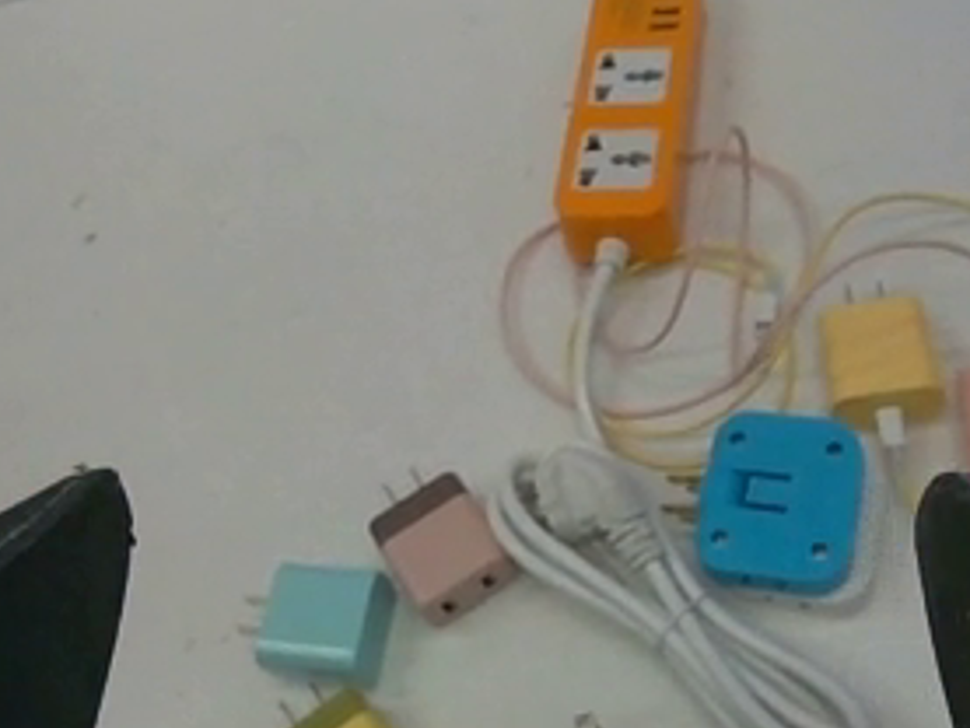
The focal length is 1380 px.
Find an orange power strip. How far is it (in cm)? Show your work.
Pixel: (625, 162)
Edges: (576, 104), (695, 116)
Apparent span = √((695 - 576)² + (116 - 104)²) = 120 px
True span ≈ 5.2 cm
Depth = focal length · true span / apparent span = 1380 · 5.2 / 120 = 59.8 cm
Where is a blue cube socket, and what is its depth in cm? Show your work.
Pixel: (779, 495)
Edges: (769, 586), (794, 413)
Apparent span = √((794 - 769)² + (586 - 413)²) = 175 px
True span ≈ 6.6 cm
Depth = focal length · true span / apparent span = 1380 · 6.6 / 175 = 52.0 cm
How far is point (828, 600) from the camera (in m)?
0.490
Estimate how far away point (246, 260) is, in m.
0.654
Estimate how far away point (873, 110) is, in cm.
61.3
